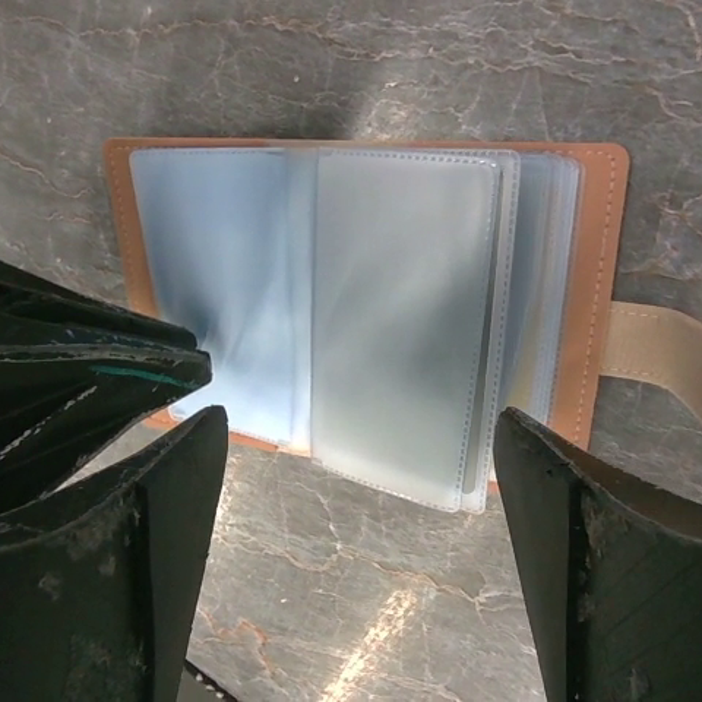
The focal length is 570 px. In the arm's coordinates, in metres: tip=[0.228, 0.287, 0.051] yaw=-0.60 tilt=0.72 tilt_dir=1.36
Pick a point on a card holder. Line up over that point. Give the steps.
Card holder: pixel (379, 296)
Going straight down, the gripper lands at: (381, 396)
Offset right in the image ≈ -0.001 m
Offset up in the image ≈ 0.030 m
Image right, in the arm's axes = (cos(yaw), sin(yaw)) = (cos(-0.60), sin(-0.60)) = (0.825, -0.565)
Image up, in the arm's axes = (-sin(yaw), cos(yaw)) = (0.565, 0.825)
Move = offset right × image right + offset up × image up = -0.001 × (0.825, -0.565) + 0.030 × (0.565, 0.825) = (0.016, 0.025) m
Goal = tip + move = (0.228, 0.287) + (0.016, 0.025) = (0.244, 0.312) m
Length of the move = √(0.016² + 0.025²) = 0.030 m
Already lined up (within 0.02 m)? 0.030 ≥ 0.02, so no
